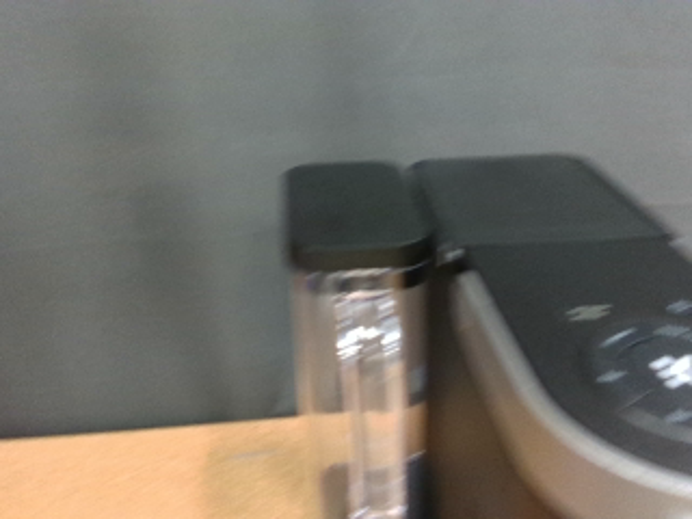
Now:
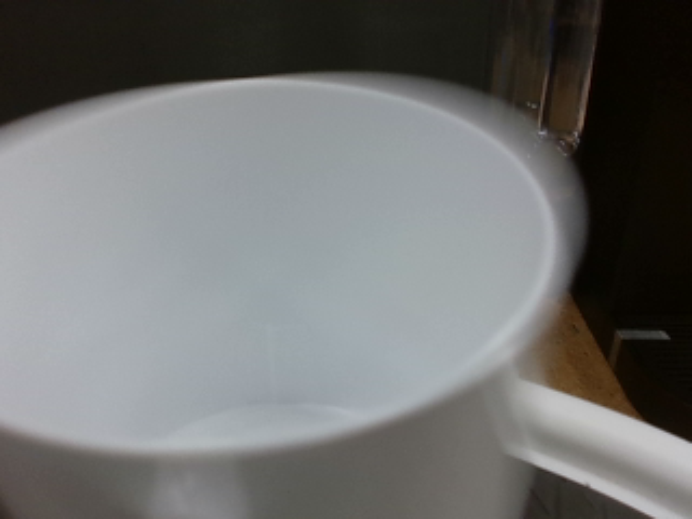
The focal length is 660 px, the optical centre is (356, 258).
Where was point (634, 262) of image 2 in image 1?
out of view
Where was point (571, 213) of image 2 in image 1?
out of view
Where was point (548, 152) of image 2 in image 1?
out of view
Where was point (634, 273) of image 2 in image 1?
out of view
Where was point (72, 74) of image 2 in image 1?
out of view
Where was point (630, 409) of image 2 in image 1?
out of view
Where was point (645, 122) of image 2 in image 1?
out of view
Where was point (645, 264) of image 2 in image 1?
out of view
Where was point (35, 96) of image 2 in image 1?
out of view
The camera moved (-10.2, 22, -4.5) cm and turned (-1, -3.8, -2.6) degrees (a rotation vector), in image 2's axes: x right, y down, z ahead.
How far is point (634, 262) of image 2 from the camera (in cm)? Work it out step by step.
In image 1: out of view, so can't triangulate
Depth ≈ 44.0 cm
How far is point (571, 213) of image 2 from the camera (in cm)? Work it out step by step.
In image 1: out of view, so can't triangulate
Depth ≈ 50.7 cm
